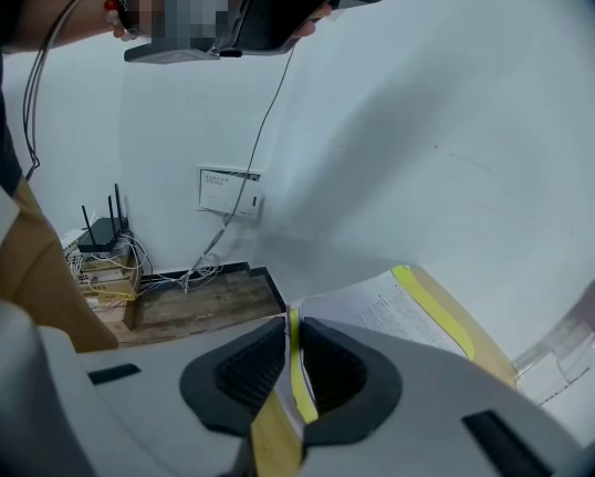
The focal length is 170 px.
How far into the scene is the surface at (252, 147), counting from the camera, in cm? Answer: approx. 70.8 centimeters
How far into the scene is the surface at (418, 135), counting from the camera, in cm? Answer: approx. 31.7 centimeters
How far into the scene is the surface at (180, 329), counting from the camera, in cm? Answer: approx. 72.2 centimeters
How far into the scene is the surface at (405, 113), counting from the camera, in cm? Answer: approx. 32.9 centimeters
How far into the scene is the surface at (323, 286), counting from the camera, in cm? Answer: approx. 64.7 centimeters
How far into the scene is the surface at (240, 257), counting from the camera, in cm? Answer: approx. 101.1 centimeters
